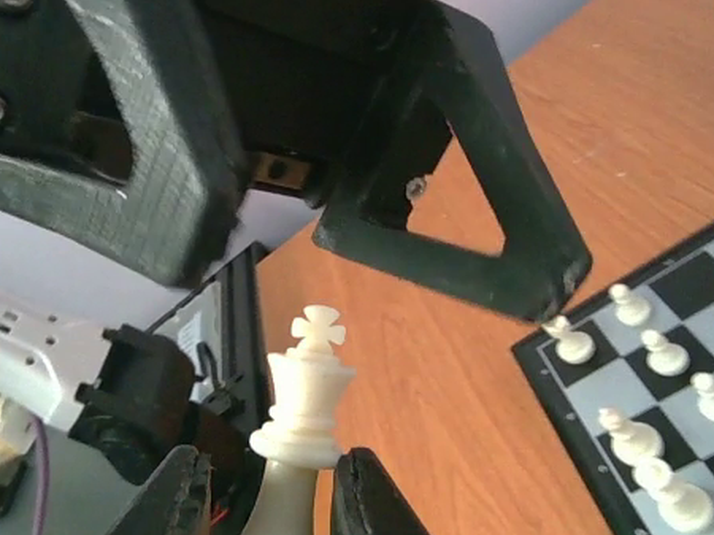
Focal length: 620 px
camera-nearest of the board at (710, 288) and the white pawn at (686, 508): The white pawn
